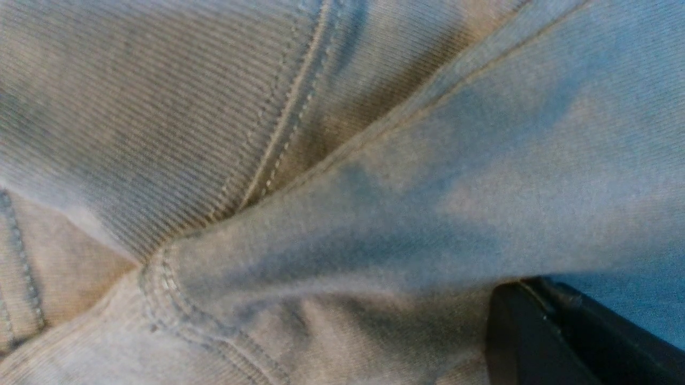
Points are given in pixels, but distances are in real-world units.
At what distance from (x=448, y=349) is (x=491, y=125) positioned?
5.4 centimetres

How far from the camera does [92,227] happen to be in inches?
3.93

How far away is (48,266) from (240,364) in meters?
0.05

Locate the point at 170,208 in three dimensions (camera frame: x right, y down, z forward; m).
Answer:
(-0.036, 0.002, 0.100)

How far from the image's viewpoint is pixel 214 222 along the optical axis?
102mm

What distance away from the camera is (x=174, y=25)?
8.8cm

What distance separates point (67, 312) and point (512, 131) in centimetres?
10.2

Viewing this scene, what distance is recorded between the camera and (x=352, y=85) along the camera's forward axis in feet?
0.31

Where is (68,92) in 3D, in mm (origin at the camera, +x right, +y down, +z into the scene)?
(-51, -20, 90)

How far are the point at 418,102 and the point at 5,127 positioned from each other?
0.08m

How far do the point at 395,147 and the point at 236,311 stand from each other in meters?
0.05

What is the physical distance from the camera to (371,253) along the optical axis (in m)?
0.10

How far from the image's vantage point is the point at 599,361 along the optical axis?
0.09m

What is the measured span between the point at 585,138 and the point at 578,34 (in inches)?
0.81

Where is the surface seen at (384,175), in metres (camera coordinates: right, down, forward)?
(0.008, -0.004, 0.095)

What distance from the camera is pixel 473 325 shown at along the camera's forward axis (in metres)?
0.11

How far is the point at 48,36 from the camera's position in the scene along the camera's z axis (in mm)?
86

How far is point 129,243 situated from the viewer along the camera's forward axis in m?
0.10
